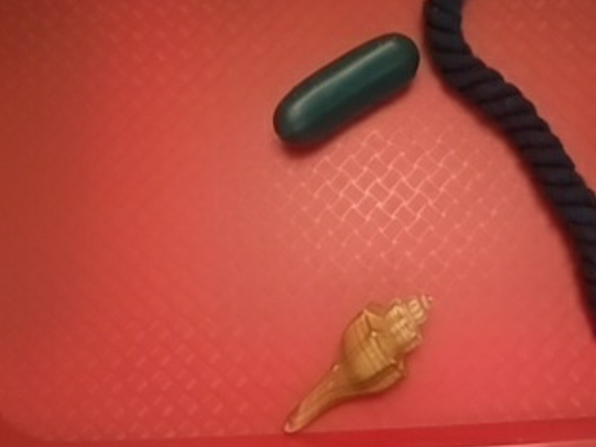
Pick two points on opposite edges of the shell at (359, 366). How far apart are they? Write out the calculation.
Actual span ≈ 2.7 cm
Edge pixels: (338, 353), (391, 387)
Span in the image = √((391 - 338)² + (387 - 353)²) = 63 px
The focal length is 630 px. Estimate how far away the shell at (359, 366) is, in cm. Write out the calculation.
Distance from the camera = focal length × actual span / span in the image = 630 × 2.7 / 63 = 27.0 cm
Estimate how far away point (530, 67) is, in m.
0.30
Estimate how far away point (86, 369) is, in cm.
28.7
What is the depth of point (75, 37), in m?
0.30
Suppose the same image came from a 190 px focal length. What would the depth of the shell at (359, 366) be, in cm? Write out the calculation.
Distance from the camera = focal length × actual span / span in the image = 190 × 2.7 / 63 = 8.1 cm
